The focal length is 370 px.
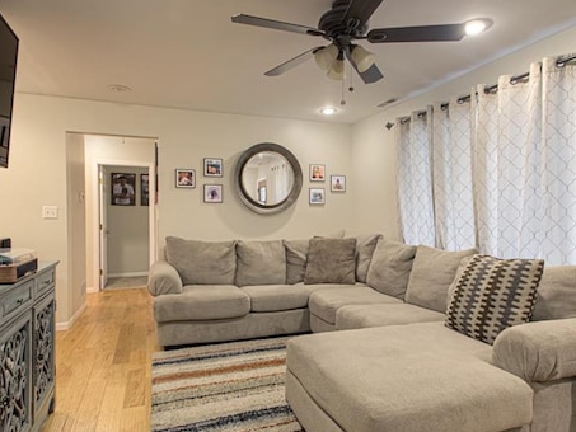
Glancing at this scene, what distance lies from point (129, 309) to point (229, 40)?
3586 millimetres

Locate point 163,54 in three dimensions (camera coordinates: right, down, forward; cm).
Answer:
(-89, -116, 274)

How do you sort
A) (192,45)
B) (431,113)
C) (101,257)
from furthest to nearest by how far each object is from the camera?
1. (101,257)
2. (431,113)
3. (192,45)

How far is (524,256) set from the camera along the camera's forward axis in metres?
2.50

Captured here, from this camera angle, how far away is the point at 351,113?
440cm

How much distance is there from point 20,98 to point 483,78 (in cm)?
418

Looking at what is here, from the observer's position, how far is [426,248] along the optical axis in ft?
9.91

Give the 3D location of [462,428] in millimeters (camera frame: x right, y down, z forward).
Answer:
(648, 792, 1324)

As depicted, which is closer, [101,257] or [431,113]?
[431,113]

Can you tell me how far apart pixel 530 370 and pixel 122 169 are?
7.17 metres

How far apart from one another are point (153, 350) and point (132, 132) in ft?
7.42

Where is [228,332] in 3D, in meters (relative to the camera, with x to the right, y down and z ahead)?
(-0.54, 1.05, 3.31)

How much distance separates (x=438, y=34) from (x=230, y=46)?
4.49 feet

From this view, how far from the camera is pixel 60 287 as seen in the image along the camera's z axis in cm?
380

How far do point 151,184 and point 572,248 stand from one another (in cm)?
578

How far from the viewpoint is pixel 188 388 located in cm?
245

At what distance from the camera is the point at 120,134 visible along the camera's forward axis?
157 inches

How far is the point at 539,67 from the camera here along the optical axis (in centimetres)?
241

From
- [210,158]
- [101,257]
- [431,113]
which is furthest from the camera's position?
[101,257]

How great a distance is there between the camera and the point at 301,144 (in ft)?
15.4

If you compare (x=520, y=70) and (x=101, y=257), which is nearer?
(x=520, y=70)

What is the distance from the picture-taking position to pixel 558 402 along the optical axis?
156cm

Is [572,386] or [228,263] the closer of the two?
[572,386]
